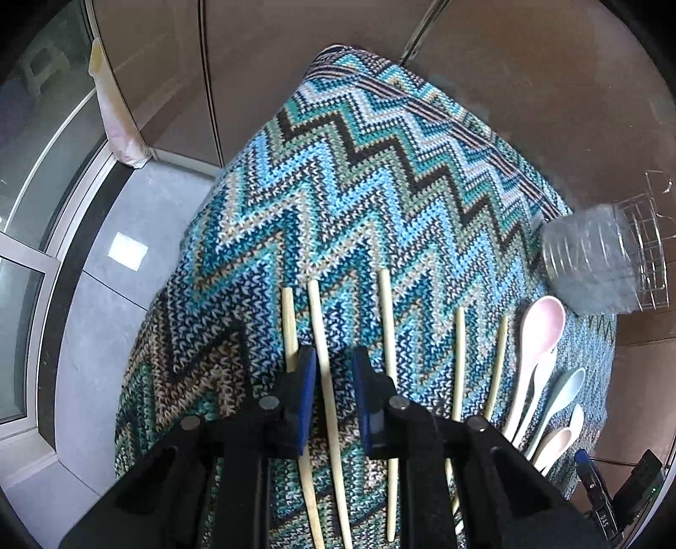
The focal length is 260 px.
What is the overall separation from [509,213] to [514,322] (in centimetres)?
9.6

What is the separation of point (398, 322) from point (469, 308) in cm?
5.7

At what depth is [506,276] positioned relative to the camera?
0.564 ft

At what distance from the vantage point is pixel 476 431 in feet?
0.202

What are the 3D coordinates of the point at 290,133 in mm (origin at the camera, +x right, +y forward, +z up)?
(-28, 145, 97)

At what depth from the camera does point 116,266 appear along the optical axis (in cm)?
50.7

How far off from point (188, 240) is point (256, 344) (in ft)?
0.200

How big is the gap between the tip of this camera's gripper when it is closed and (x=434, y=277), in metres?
0.076

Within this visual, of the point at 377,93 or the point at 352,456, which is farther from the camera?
the point at 377,93

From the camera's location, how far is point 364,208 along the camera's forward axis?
14.7 cm

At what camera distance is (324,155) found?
0.147 meters

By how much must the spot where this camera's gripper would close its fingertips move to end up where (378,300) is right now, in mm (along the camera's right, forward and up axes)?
(24, 10, 26)

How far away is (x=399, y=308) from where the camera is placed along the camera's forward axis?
0.143 m

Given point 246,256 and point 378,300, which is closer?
point 246,256

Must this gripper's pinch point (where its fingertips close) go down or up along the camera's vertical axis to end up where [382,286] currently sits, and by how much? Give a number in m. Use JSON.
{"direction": "up", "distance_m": 0.033}

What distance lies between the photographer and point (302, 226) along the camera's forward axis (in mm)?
132

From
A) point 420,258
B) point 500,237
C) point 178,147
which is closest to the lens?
point 420,258

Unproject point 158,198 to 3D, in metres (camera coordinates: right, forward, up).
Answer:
(-0.479, 0.560, 0.234)

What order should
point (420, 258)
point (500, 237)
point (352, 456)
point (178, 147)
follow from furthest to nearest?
point (178, 147)
point (500, 237)
point (420, 258)
point (352, 456)

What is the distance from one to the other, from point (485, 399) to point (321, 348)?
0.129 metres

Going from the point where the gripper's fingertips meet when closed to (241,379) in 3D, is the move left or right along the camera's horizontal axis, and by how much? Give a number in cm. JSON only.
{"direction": "left", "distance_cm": 4.2}

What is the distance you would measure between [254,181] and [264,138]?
0.126 feet

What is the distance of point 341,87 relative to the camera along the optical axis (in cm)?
16.1

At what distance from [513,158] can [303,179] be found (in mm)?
247

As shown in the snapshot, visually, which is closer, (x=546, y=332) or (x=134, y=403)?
(x=134, y=403)

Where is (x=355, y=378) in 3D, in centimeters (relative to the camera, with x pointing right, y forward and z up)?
(0.9, 10.4, -4.0)

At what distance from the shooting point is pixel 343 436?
0.123 meters
